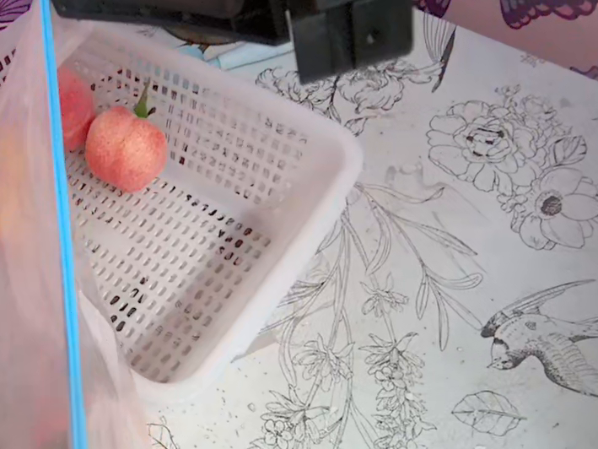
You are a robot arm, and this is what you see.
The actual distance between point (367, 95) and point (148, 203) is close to 0.264 metres.
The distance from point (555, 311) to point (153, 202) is 0.346 metres.
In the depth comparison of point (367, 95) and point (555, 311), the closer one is point (555, 311).
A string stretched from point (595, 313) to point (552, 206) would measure 0.103 metres.
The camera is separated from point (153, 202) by 0.551 metres.
